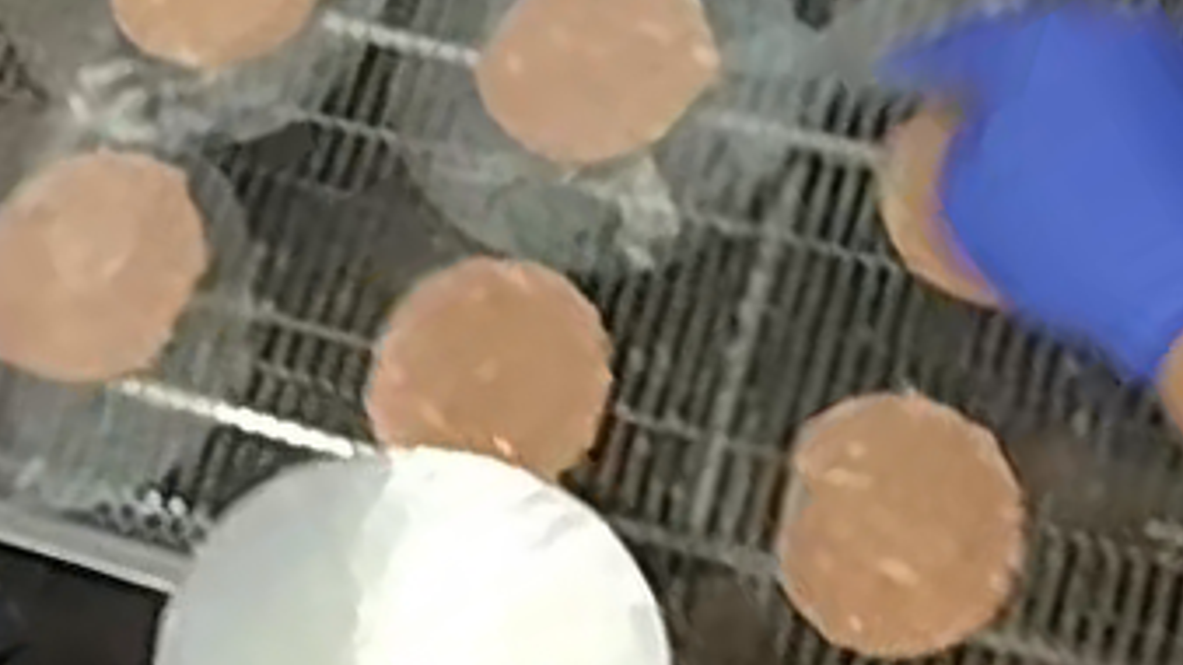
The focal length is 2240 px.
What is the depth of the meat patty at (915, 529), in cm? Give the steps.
Endpoints: (899, 393), (899, 664)
True size ~ 7.4 cm
Size in the image = 664 - 393 = 271 px
Distance = focal length * true size / size in the image = 2240 * 7.4 / 271 = 61.2 cm
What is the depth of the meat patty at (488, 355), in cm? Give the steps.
Endpoints: (368, 370), (614, 370)
True size ~ 7.0 cm
Size in the image = 614 - 368 = 246 px
Distance = focal length * true size / size in the image = 2240 * 7.0 / 246 = 63.7 cm
